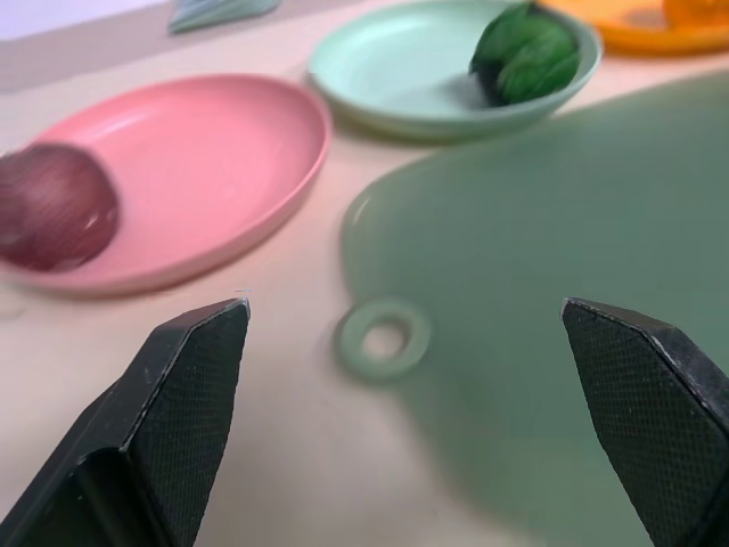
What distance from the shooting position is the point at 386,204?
0.765 feet

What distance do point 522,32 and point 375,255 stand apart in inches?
6.63

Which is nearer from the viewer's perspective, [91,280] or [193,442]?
[193,442]

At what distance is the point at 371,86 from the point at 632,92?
0.553ft

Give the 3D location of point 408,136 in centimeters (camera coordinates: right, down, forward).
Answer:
(2.6, -8.3, 27.0)

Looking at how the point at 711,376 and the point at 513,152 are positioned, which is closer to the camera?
the point at 711,376

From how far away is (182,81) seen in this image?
12.31 inches

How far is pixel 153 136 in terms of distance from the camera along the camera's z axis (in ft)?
1.006

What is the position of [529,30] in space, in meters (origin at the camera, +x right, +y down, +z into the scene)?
(0.097, -0.143, 0.261)

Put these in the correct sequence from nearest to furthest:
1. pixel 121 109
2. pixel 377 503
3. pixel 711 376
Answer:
pixel 711 376 < pixel 377 503 < pixel 121 109

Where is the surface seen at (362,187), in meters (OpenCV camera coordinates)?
(-0.001, -0.048, 0.247)

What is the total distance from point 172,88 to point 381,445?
11.26 inches

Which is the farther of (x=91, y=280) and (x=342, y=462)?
(x=91, y=280)

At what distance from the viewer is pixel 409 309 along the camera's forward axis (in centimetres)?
18.4

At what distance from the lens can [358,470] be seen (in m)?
0.144

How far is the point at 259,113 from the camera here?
0.995ft

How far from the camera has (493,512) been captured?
12.8cm

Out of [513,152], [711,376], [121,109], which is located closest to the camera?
[711,376]

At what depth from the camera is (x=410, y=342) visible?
17.3 centimetres

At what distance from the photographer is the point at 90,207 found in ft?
0.713

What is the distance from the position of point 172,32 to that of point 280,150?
304mm

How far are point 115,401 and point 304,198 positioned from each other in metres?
0.194

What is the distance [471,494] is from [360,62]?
314mm
